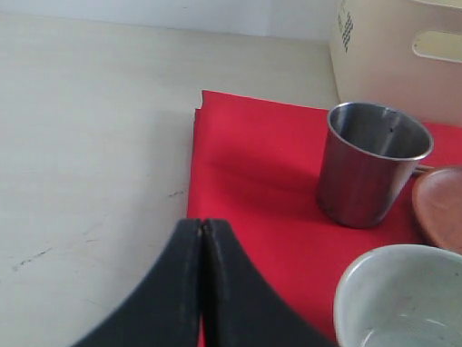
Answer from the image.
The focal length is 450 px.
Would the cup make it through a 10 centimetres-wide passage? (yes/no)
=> Yes.
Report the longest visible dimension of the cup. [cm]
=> Around 9.9 centimetres.
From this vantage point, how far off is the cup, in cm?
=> Around 31.5 centimetres.
